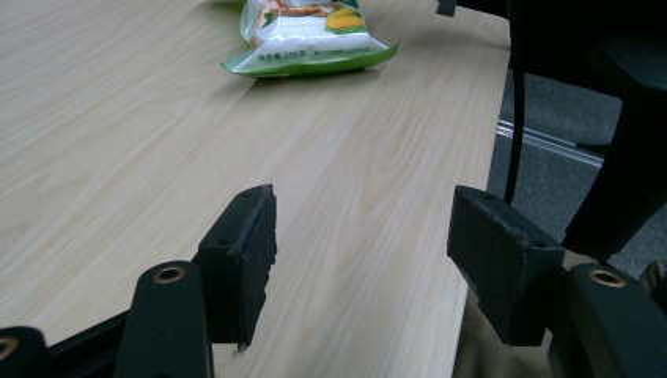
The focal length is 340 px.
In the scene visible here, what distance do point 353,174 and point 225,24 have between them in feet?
0.768

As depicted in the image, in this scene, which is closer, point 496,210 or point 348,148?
point 496,210

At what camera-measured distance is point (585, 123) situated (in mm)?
1418

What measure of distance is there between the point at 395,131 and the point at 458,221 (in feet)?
0.580

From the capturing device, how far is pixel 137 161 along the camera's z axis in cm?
22.7

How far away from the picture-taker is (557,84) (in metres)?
1.594

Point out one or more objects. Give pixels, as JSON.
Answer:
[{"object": "black cable", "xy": [516, 101]}]

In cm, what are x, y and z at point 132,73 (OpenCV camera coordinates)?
(-17.0, -9.8, 28.7)

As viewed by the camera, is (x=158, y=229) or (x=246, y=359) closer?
(x=246, y=359)

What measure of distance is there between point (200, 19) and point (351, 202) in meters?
0.273

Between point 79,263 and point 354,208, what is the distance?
0.155 m

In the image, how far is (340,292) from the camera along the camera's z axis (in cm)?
18.1

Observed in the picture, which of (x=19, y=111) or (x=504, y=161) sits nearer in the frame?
(x=19, y=111)

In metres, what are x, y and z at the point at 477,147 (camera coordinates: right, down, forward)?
(0.111, -0.033, 0.264)

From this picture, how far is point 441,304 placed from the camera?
181mm

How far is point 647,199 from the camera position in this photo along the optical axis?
1.135ft

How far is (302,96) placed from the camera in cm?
28.5

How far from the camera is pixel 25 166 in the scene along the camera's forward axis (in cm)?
21.7
